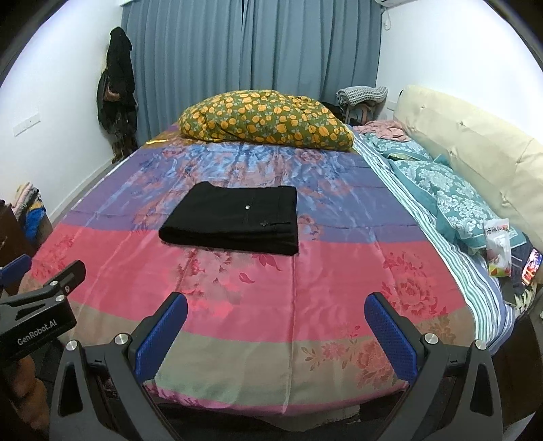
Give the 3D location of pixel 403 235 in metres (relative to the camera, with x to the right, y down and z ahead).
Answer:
(0.372, 0.009, 0.520)

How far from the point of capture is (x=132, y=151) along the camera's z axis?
204.7cm

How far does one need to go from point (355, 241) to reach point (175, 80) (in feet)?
8.491

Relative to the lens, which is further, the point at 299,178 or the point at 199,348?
the point at 299,178

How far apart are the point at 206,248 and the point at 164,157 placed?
678 millimetres

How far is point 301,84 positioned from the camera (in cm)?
185.9

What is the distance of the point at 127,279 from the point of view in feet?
1.138

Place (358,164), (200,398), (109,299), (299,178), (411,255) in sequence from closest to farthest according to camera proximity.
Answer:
(200,398)
(109,299)
(411,255)
(299,178)
(358,164)

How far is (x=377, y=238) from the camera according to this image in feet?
1.666

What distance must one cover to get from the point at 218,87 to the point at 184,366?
253.1 cm

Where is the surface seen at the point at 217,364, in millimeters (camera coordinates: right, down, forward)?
(-84, 194, 254)

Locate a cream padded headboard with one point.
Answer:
(468,142)

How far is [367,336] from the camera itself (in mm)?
297

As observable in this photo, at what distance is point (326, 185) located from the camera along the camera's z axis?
727mm

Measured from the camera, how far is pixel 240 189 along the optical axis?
0.555m

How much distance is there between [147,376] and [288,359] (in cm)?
25.5

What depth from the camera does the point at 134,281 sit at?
1.133 feet
